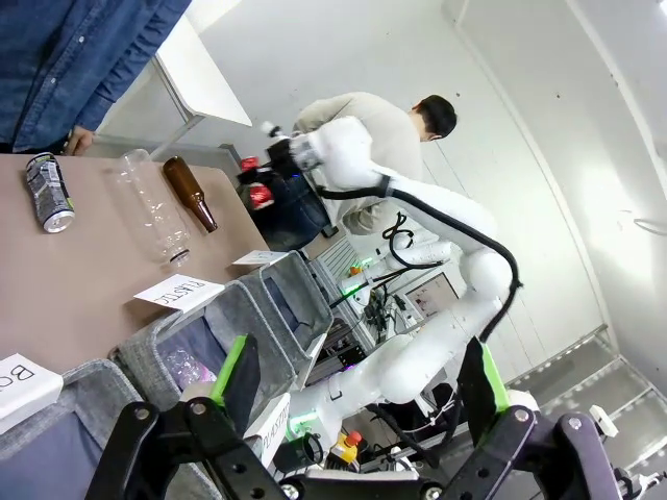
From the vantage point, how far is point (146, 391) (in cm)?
45.1

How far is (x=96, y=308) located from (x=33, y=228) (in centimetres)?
16.7

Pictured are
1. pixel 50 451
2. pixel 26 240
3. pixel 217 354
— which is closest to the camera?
pixel 50 451

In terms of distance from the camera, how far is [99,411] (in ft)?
1.270

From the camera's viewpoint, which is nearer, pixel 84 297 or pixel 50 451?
pixel 50 451

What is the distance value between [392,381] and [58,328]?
25.35 inches

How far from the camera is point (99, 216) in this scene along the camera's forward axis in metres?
0.608

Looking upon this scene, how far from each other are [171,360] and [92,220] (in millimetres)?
299

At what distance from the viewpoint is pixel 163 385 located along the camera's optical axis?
441 mm

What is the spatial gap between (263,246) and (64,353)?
0.874 meters

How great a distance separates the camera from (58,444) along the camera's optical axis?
31.5 cm

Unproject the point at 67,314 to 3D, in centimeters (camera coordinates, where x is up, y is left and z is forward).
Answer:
(-6.3, 38.9, 43.4)

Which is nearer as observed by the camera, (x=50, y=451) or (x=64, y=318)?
(x=50, y=451)

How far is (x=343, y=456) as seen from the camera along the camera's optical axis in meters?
0.850

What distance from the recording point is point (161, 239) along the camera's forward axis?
0.732m

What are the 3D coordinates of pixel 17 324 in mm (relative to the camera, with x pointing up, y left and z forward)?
(-69, 409, 345)

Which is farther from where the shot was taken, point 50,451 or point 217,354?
point 217,354

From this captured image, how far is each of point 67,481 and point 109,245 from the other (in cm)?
42.9

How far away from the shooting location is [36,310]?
1.266ft

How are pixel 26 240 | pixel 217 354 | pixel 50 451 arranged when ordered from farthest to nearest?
pixel 217 354 > pixel 26 240 > pixel 50 451

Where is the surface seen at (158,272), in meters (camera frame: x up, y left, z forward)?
(-0.005, 0.360, 0.685)

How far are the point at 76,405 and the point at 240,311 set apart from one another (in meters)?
0.436

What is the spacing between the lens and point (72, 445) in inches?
13.06
